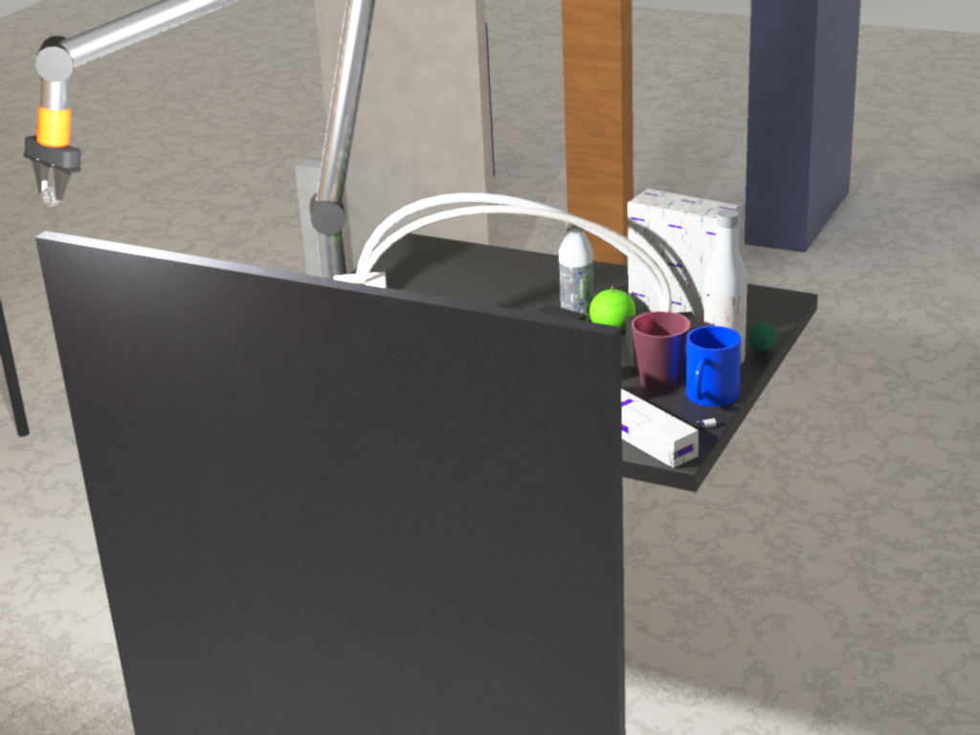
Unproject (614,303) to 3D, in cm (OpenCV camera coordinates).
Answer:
(18.9, -9.6, 238.9)

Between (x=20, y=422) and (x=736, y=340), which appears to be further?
(x=20, y=422)

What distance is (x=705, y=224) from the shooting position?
230.5 cm

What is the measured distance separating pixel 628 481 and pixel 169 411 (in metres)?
1.674

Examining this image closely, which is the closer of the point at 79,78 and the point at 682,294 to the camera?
the point at 682,294

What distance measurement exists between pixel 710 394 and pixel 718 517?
3.951 feet

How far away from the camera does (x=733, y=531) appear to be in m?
3.312

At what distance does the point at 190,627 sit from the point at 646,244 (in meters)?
0.870

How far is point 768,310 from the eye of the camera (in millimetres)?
2470

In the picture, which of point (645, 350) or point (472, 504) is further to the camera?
point (645, 350)

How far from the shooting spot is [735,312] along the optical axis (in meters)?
2.272

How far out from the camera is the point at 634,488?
347.8 centimetres

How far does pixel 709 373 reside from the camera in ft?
7.184

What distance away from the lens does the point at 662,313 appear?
227.8 cm

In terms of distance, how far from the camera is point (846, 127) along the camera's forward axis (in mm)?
4734

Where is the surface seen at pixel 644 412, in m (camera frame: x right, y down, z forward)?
(0.208, 0.060, 2.127)

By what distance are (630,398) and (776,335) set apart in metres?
0.307
